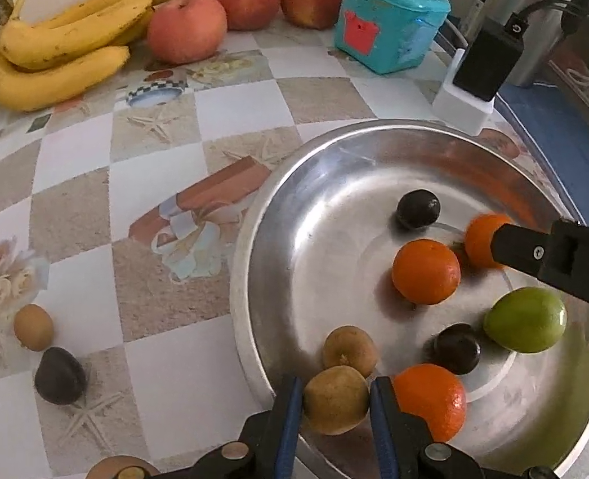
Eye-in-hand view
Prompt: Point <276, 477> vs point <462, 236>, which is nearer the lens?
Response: point <276, 477>

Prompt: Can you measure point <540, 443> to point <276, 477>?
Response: 168 mm

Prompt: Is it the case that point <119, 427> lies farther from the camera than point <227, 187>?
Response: no

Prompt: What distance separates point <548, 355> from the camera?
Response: 169 mm

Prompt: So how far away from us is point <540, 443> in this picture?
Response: 132 mm

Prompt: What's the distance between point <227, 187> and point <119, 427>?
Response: 148 mm

